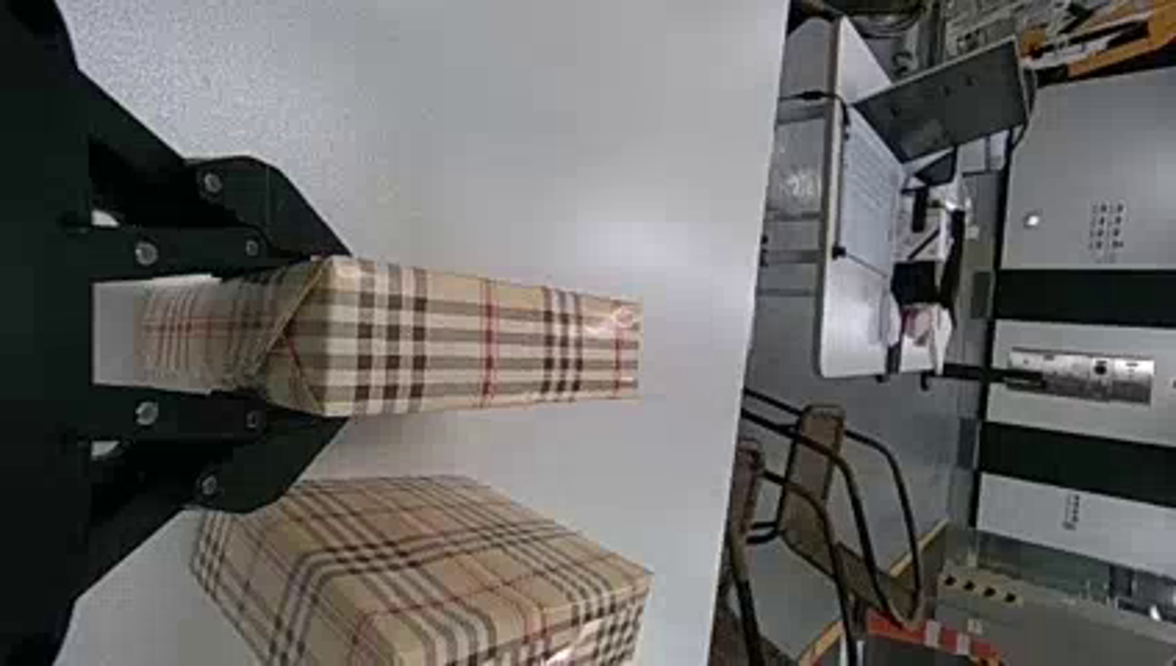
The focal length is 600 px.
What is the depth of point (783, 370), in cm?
285.8
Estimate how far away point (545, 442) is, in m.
0.32
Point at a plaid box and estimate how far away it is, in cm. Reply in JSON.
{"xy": [481, 339], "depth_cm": 14.1}
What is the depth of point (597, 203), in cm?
33.8
